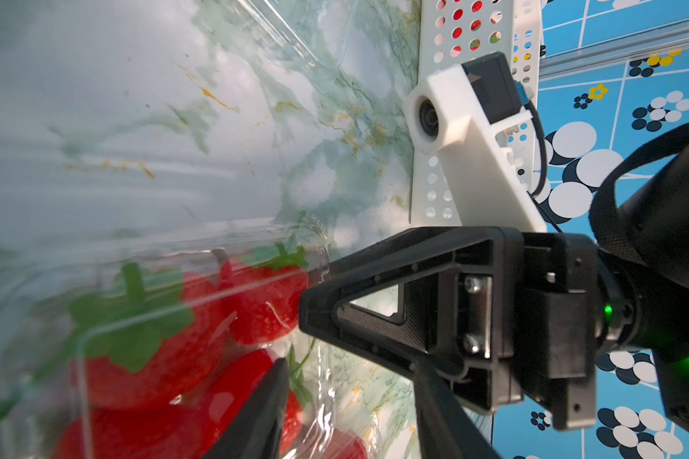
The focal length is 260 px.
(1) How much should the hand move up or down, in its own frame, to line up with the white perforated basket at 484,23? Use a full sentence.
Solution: To bring the jaws onto the white perforated basket at 484,23 vertically in the wrist view, the gripper should travel 126 mm up.
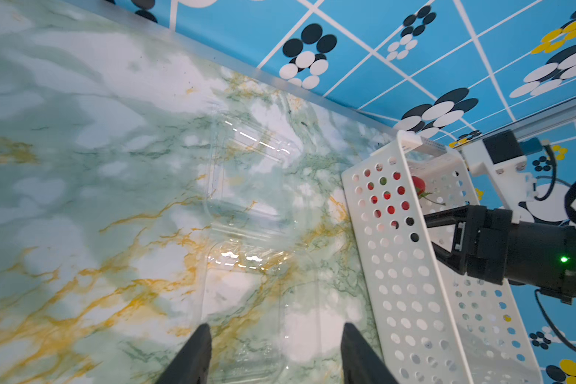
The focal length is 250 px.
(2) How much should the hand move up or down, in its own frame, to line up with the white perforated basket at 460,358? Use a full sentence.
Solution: To bring the jaws onto the white perforated basket vertically in the wrist view, the gripper should travel 116 mm down.
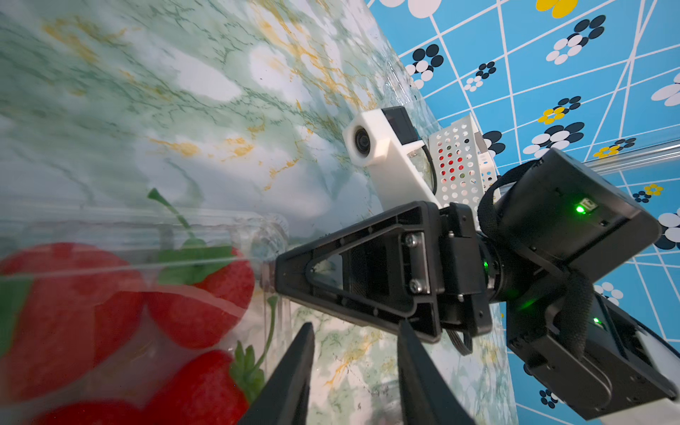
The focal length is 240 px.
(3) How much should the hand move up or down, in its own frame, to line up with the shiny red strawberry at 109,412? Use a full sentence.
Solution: To bring the jaws onto the shiny red strawberry at 109,412 vertically in the wrist view, the gripper should travel 11 mm down.
